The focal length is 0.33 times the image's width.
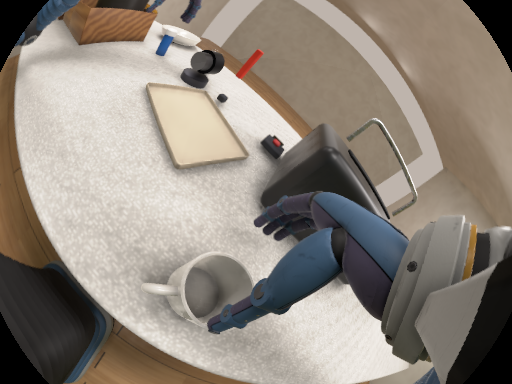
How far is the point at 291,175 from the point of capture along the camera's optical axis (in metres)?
0.331

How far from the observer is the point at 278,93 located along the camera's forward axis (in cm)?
539.2

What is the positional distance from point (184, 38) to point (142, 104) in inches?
27.50

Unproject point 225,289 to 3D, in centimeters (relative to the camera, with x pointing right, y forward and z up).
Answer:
(-4.4, 21.7, -14.2)

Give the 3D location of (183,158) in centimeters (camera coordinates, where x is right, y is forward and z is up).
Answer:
(-14.7, 31.9, 6.8)

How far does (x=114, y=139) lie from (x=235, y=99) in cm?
55.2

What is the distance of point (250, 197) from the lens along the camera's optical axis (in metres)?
0.400

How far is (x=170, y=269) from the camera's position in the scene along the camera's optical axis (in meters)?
0.206

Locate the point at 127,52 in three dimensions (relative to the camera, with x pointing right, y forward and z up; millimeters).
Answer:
(-484, 351, 526)

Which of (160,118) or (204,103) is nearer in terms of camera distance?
(160,118)

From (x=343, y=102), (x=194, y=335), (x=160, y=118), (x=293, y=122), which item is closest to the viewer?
(x=194, y=335)

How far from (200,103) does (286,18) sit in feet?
21.855

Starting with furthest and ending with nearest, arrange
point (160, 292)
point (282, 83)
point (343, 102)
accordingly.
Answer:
1. point (282, 83)
2. point (343, 102)
3. point (160, 292)

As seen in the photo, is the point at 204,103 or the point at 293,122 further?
the point at 293,122

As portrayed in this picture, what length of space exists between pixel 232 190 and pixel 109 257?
0.276 metres

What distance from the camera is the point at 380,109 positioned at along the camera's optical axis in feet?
14.163

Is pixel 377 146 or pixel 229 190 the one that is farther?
pixel 377 146

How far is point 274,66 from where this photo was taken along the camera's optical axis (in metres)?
4.860

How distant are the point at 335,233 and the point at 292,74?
639.6 centimetres

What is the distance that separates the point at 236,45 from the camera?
472.5 cm

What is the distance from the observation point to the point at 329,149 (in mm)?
279

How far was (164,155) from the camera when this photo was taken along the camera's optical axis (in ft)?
0.973

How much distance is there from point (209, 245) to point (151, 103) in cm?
35.5
